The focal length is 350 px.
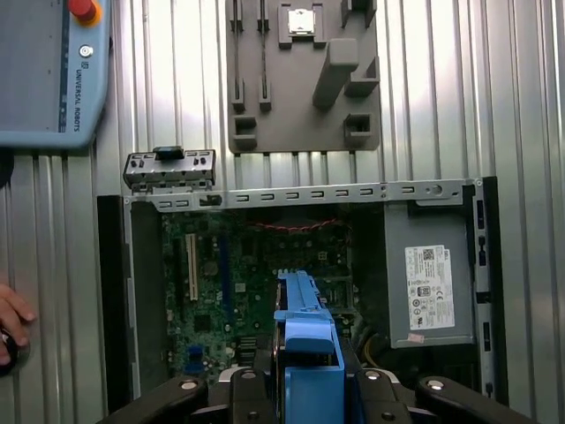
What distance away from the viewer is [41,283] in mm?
475

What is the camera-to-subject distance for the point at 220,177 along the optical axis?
483mm

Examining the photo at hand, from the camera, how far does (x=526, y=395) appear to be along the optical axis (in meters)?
0.488

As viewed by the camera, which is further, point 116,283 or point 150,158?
point 150,158

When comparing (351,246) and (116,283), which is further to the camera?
(351,246)

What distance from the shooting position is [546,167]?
494mm

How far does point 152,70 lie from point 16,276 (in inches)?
13.42

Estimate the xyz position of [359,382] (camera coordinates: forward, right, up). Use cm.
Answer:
(10.9, 2.4, -5.2)

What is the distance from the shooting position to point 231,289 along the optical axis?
460 mm

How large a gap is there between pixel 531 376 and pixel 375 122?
42.1cm

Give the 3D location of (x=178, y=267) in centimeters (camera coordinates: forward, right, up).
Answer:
(45.8, -13.6, -6.6)

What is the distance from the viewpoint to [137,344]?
1.019 ft

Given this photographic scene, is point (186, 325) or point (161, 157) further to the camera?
point (186, 325)

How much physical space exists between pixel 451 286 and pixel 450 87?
0.310 metres

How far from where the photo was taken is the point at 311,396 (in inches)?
4.66

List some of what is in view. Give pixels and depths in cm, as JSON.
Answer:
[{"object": "teach pendant", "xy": [48, 71], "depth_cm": 44.6}, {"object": "grey power-supply box", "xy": [428, 278], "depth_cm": 32.5}, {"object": "small metal bracket", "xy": [169, 168], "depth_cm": 34.6}, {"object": "grey fixture plate", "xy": [305, 79], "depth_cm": 47.6}, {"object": "blue rail", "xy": [307, 327], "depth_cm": 12.8}]

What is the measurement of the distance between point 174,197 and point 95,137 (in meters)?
0.257

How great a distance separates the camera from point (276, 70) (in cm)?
47.5
